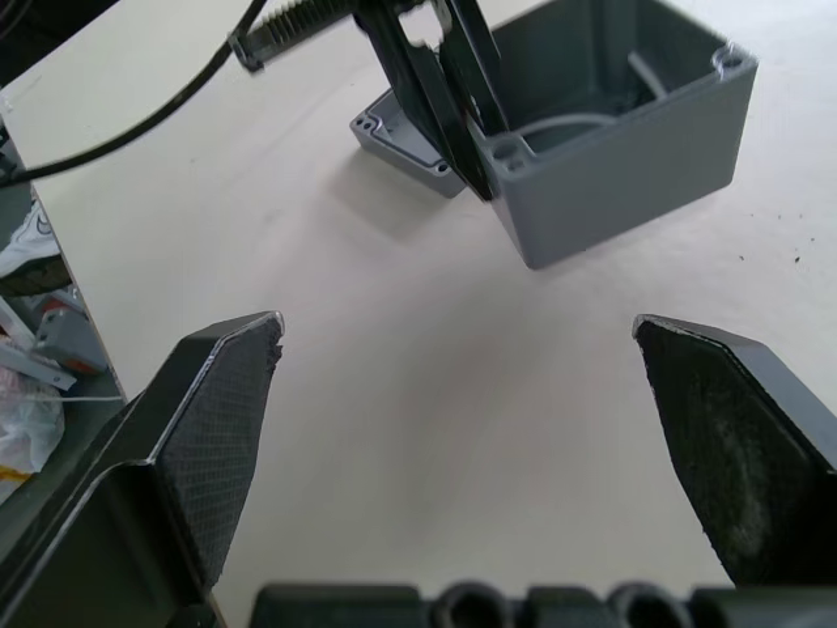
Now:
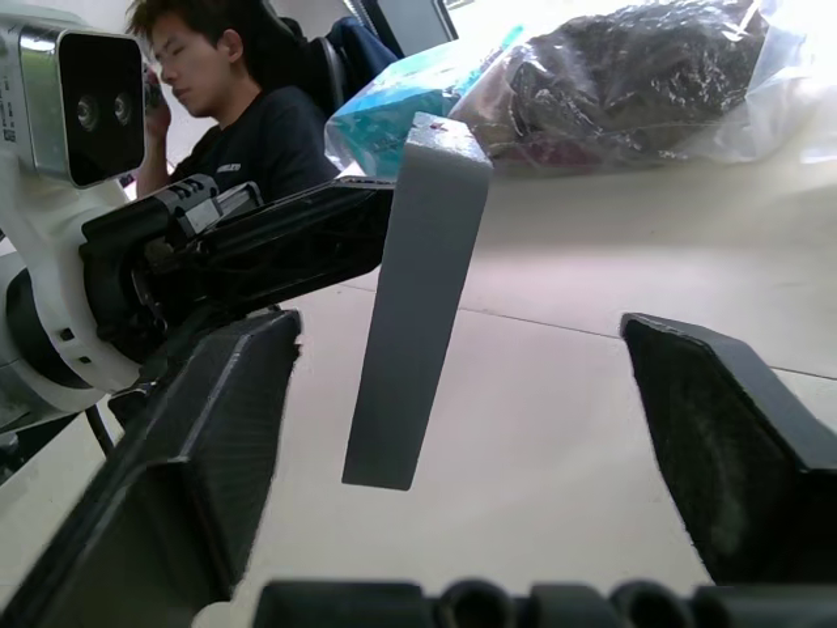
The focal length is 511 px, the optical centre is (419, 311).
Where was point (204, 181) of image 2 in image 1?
out of view
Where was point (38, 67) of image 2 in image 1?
out of view
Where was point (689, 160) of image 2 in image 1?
out of view
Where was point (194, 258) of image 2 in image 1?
out of view
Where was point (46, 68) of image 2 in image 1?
out of view
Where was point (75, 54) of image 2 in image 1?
out of view
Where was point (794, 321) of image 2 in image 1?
out of view
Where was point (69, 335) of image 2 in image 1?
out of view
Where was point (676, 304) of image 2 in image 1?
out of view
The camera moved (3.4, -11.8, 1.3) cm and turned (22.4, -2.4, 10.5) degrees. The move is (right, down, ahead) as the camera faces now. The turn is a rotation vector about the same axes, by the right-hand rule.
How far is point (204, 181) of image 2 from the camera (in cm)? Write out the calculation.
Same point in image 1: out of view, so can't triangulate
Depth by eye ≈ 17.5 cm
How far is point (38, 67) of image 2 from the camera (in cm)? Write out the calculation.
Same point in image 1: out of view, so can't triangulate
Depth by eye ≈ 12.2 cm
